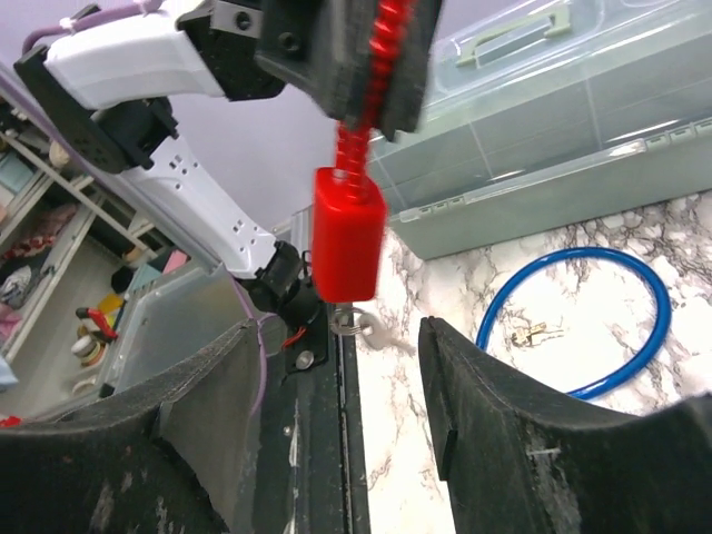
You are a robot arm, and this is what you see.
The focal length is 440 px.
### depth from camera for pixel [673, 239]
46.4 cm

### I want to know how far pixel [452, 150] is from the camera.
47.7 cm

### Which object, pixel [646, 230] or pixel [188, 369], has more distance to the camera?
pixel [646, 230]

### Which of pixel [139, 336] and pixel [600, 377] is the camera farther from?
pixel [139, 336]

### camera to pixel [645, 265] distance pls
45.4 cm

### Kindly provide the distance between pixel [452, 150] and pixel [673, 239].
25.6 cm

